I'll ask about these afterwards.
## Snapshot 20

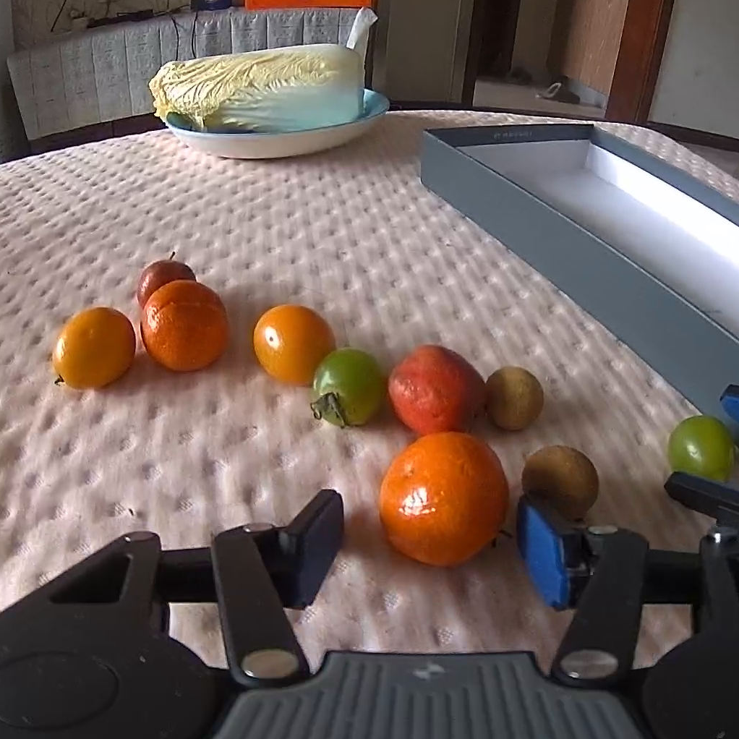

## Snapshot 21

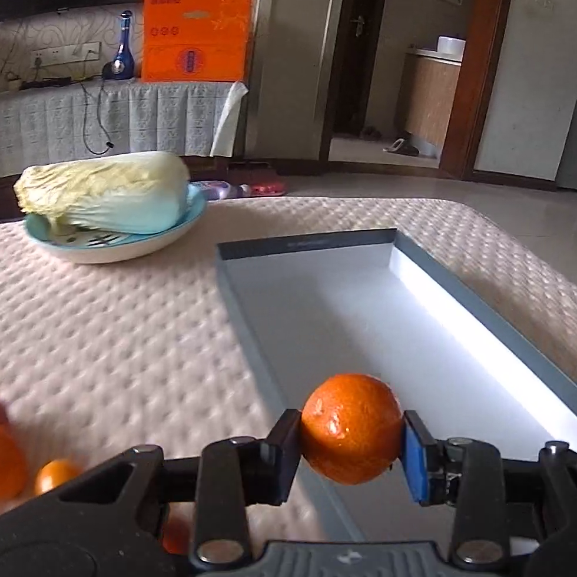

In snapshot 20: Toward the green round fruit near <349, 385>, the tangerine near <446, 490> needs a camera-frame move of 3.2 cm to the left, 2.8 cm up and 4.5 cm forward.
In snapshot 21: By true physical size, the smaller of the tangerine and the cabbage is the tangerine.
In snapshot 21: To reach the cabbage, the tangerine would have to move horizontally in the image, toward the left.
